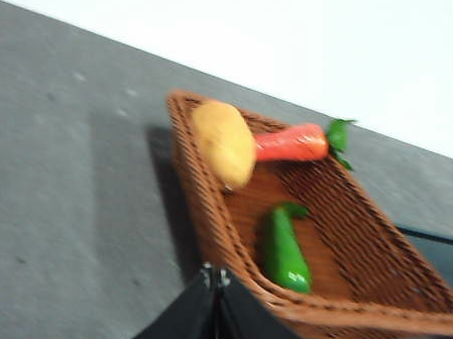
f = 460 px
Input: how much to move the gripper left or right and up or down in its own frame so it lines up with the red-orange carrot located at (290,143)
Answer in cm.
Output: Right 7.7 cm / down 5.0 cm
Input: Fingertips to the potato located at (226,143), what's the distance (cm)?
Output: 26.9 cm
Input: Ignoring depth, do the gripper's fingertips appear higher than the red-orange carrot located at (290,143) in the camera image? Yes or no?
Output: No
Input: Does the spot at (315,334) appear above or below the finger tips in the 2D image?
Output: Below
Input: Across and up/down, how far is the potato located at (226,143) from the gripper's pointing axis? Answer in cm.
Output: Right 0.9 cm / down 2.9 cm
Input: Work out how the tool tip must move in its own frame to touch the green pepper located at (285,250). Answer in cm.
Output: Right 5.0 cm / down 8.7 cm / forward 18.2 cm
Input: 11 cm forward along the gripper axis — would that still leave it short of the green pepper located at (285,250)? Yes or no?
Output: Yes
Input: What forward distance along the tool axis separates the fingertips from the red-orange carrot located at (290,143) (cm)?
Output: 34.7 cm
